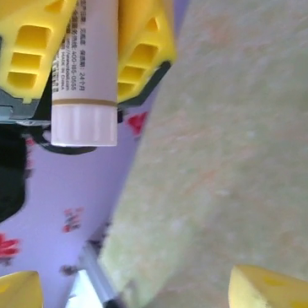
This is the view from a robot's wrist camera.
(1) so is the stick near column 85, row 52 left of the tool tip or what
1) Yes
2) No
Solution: 1) Yes
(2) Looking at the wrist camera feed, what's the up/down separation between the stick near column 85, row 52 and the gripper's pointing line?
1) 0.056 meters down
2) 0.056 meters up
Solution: 2) 0.056 meters up
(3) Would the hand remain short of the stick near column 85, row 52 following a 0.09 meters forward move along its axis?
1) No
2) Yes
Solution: 1) No
